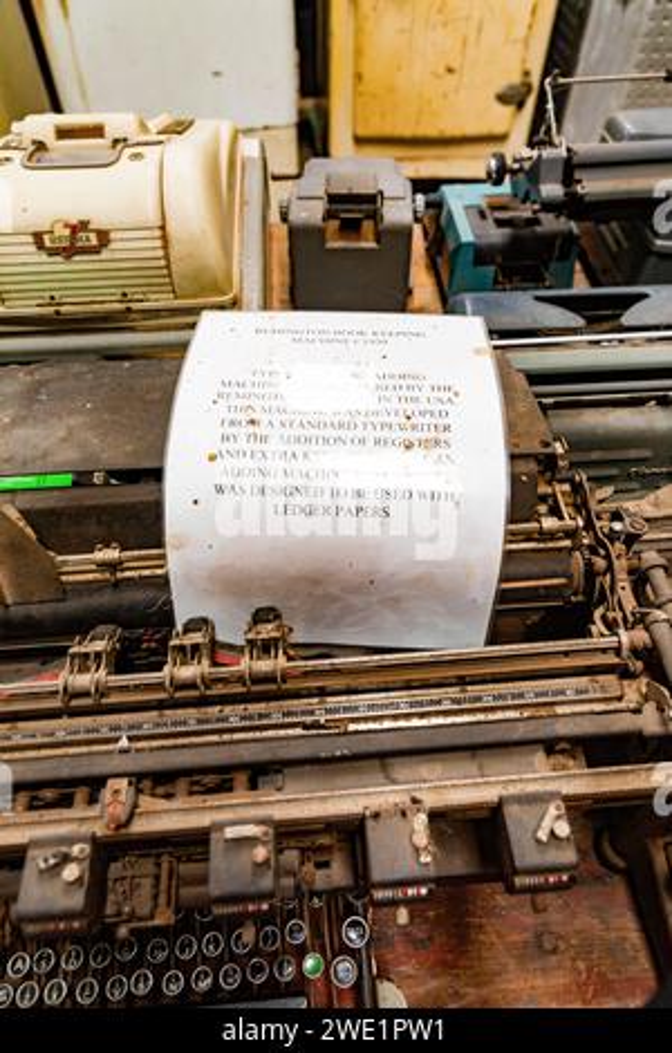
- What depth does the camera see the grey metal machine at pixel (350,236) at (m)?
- roughly 0.880 meters
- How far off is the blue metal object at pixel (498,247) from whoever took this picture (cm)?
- roughly 98.6 centimeters
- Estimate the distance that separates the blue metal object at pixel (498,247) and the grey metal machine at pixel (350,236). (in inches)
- roughly 7.7 inches
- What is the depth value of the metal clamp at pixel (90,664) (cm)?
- roughly 58.6 centimeters
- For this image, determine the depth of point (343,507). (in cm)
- roughly 58.1 centimeters
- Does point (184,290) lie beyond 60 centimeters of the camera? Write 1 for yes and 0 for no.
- 1
